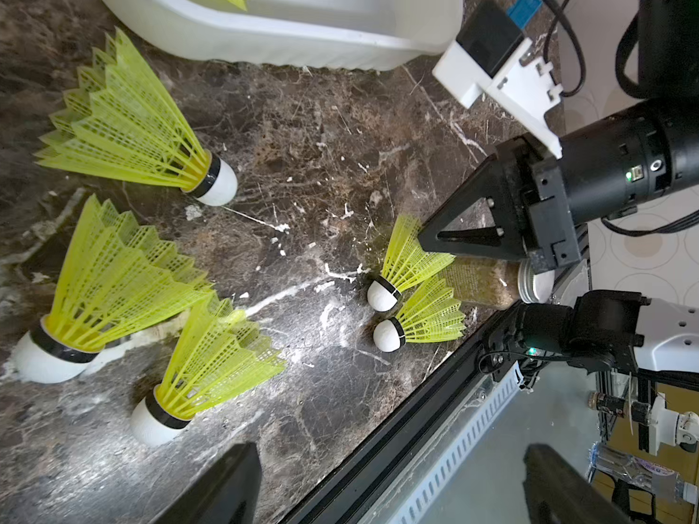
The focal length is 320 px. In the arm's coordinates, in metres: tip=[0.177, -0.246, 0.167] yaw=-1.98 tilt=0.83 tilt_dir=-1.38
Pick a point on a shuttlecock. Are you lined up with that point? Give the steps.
Shuttlecock: pixel (407, 263)
Where the gripper would land if it went straight down: (261, 370)
Offset right in the picture ≈ 0.129 m
Offset up in the picture ≈ 0.056 m
Picture right, in the arm's axes = (cos(yaw), sin(yaw)) = (cos(-1.98), sin(-1.98)) = (-0.398, -0.917)
Picture up, in the arm's axes = (-sin(yaw), cos(yaw)) = (0.917, -0.398)
Move = offset right × picture right + offset up × picture up = 0.129 × (-0.398, -0.917) + 0.056 × (0.917, -0.398) = (0.000, -0.141) m
Goal = tip + move = (0.177, -0.246) + (0.000, -0.141) = (0.177, -0.387) m
Distance to move = √(0.000² + (-0.141)²) = 0.141 m
Lined up (within 0.02 m)? 0.141 ≥ 0.02, so no
